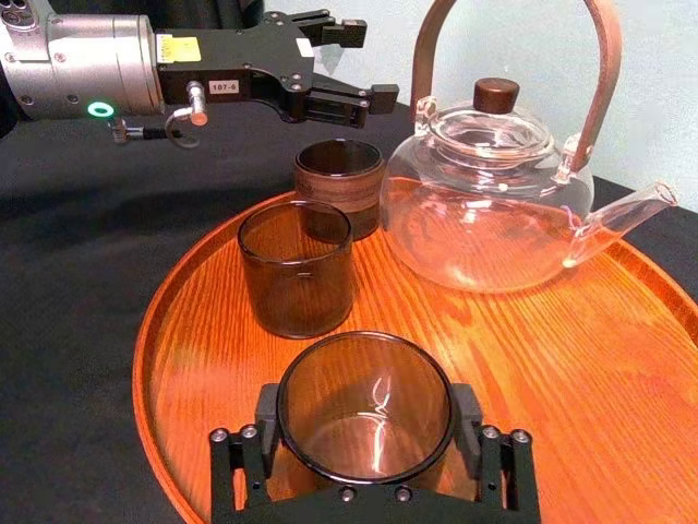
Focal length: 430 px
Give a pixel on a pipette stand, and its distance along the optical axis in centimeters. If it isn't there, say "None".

None

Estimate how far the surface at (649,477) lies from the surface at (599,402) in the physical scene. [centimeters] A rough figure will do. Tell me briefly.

Around 4 cm.

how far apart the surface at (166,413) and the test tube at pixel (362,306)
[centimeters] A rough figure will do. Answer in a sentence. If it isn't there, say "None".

None

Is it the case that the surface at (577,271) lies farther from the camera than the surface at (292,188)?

No.

